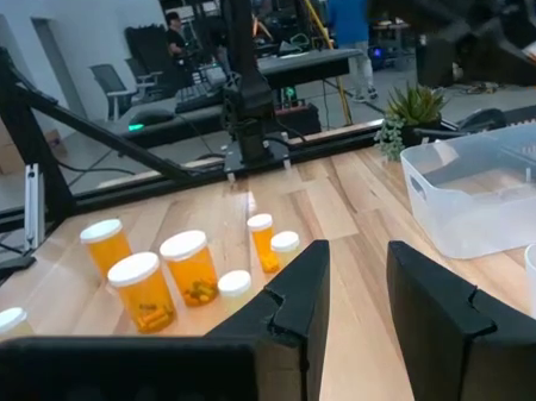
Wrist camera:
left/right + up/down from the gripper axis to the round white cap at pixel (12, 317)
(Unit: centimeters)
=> Left 27.0 centimeters, down 15.4 centimeters.
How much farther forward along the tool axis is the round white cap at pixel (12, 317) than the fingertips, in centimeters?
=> 15.9 centimeters.
